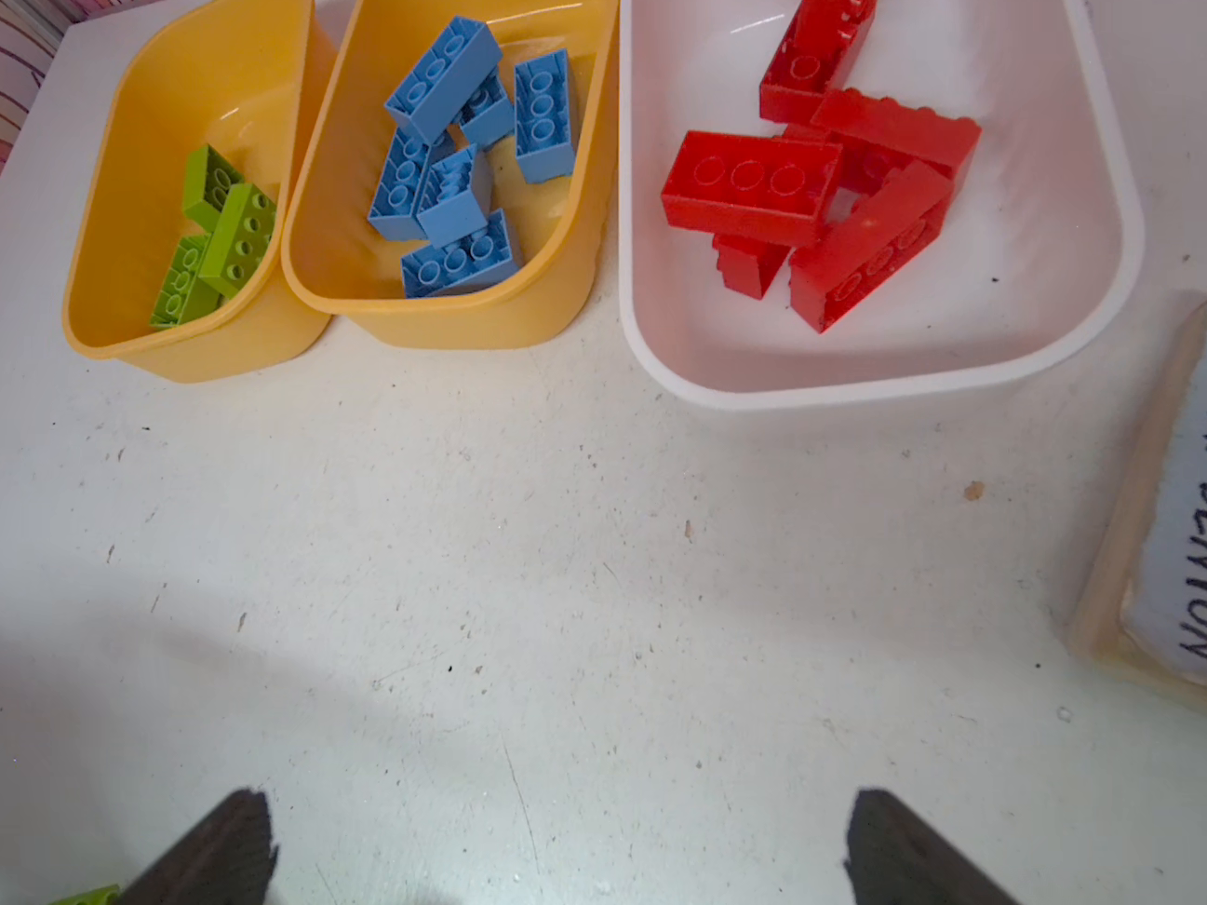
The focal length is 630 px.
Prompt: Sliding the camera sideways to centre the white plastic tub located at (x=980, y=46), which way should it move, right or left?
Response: right

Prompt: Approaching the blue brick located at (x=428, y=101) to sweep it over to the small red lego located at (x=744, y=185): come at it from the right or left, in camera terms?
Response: left

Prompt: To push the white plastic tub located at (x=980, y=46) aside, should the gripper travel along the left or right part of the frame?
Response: right

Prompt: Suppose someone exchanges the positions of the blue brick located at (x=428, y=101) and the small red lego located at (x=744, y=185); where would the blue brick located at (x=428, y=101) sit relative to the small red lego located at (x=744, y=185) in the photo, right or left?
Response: right

